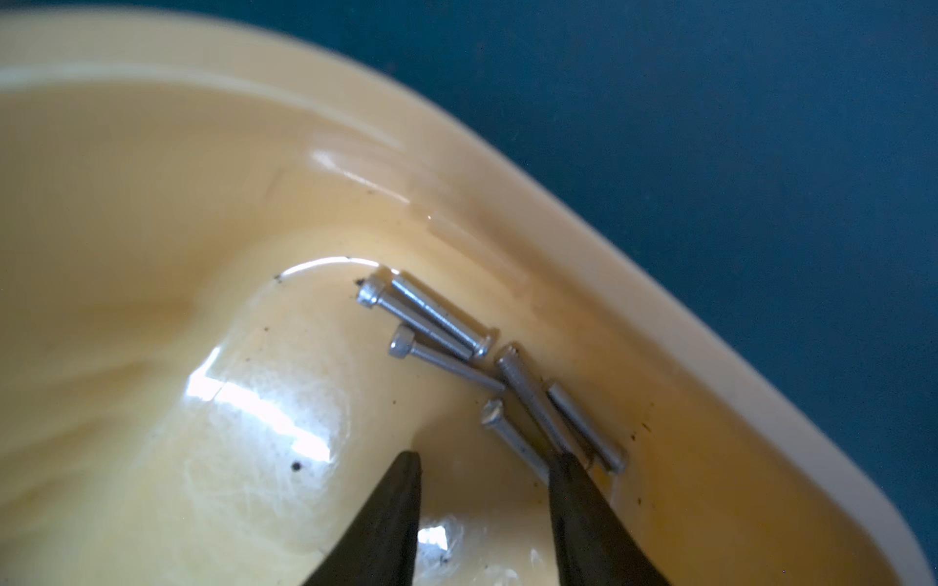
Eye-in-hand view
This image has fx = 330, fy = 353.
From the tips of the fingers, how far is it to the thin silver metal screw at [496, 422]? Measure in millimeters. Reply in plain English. The thin silver metal screw at [496, 422] sits 16 millimeters from the gripper's fingertips.
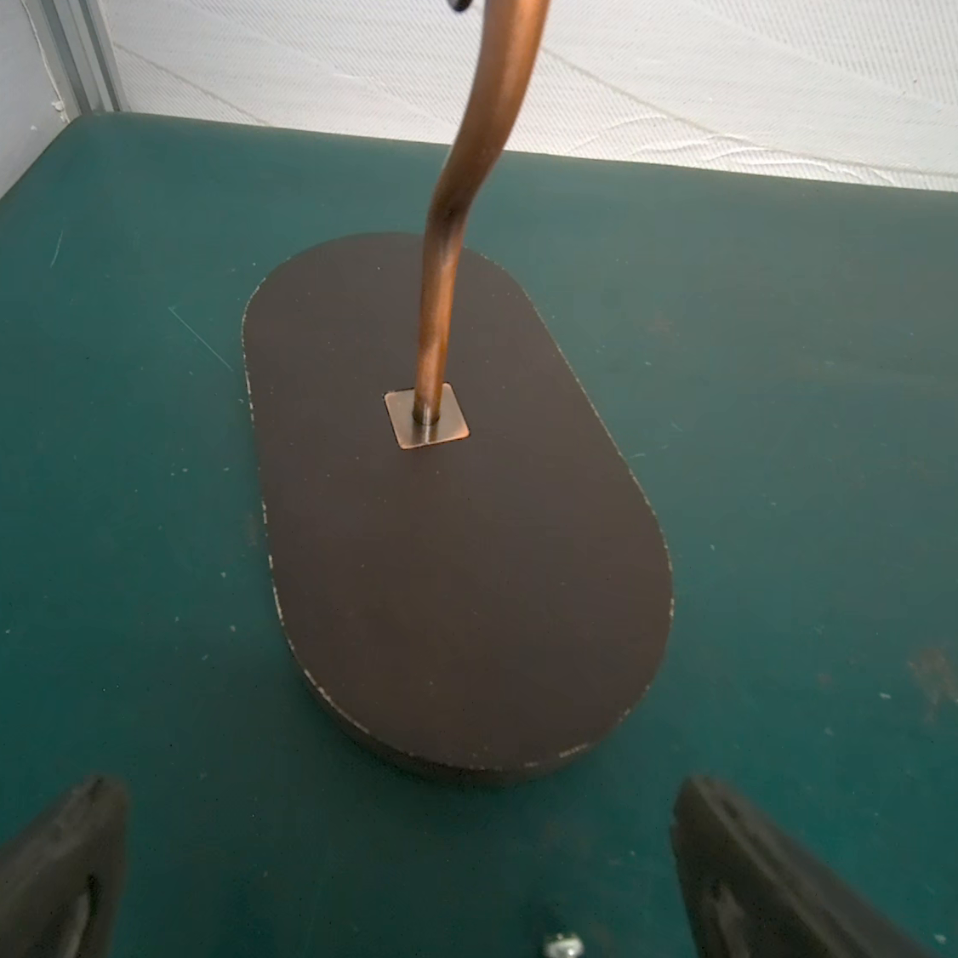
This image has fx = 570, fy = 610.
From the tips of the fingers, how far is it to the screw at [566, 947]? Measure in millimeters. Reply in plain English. The screw at [566, 947] sits 67 millimeters from the gripper's fingertips.
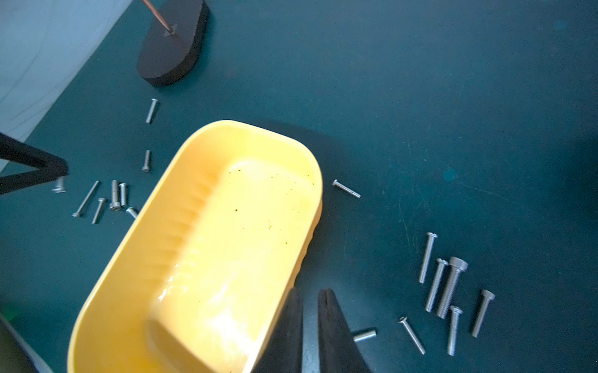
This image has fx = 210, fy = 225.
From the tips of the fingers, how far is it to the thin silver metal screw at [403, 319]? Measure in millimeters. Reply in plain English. The thin silver metal screw at [403, 319] sits 139 millimeters from the gripper's fingertips.
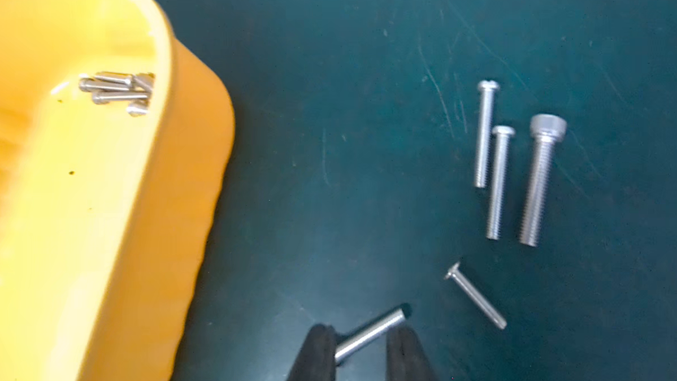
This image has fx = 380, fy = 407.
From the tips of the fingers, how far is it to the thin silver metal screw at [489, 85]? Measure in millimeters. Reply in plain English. The thin silver metal screw at [489, 85] sits 121 millimeters from the gripper's fingertips.
